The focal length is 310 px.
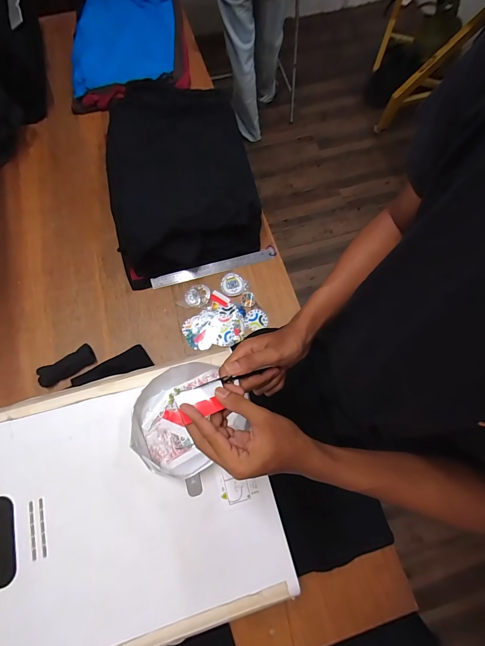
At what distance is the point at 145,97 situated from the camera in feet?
2.757

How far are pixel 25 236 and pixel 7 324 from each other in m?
0.241

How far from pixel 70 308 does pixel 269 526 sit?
0.662 meters

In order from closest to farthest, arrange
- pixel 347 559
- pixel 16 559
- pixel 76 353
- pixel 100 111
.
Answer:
pixel 16 559 < pixel 347 559 < pixel 76 353 < pixel 100 111

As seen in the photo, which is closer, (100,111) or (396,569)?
(396,569)

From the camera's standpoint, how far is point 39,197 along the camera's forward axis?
2.838ft

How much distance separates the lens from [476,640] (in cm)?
118.1

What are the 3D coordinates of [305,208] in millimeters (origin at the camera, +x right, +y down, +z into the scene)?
(374, -687, 1838)

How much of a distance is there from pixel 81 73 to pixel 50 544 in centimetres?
132.6

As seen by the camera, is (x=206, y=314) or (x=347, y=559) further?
(x=206, y=314)

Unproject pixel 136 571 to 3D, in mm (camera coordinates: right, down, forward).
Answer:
(-161, 378, 467)

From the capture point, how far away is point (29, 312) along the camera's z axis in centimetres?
77.7

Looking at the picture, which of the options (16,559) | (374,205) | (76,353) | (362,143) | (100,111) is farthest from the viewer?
(362,143)

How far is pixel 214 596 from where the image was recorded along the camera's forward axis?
0.460 m

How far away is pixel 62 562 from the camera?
1.533ft

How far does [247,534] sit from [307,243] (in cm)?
152.8

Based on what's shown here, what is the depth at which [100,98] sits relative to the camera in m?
0.953

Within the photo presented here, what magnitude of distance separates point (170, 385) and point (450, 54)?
2319 mm

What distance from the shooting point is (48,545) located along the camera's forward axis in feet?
1.552

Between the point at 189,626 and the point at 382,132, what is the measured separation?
99.14 inches

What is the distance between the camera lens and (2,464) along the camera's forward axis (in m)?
0.504

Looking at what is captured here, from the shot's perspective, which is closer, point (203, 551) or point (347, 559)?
point (203, 551)

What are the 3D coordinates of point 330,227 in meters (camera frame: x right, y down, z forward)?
(0.513, -0.554, 1.786)
